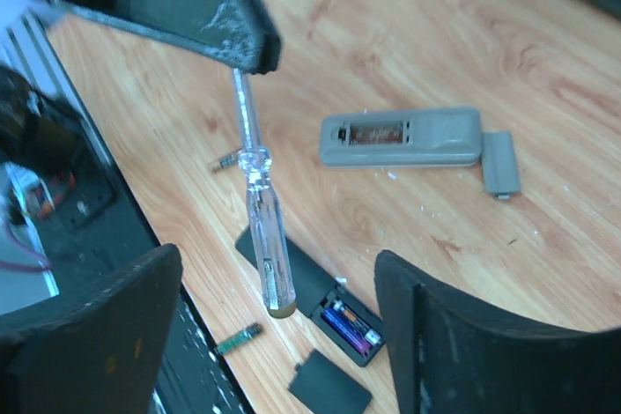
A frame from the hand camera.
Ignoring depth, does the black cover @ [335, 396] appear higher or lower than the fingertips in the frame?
The black cover @ [335, 396] is lower in the frame.

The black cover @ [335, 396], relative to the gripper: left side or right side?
Going by the photo, right.

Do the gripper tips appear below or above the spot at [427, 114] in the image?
In the image, the gripper tips are below the spot at [427, 114].

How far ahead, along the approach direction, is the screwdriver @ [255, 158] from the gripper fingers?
1.1 inches forward.

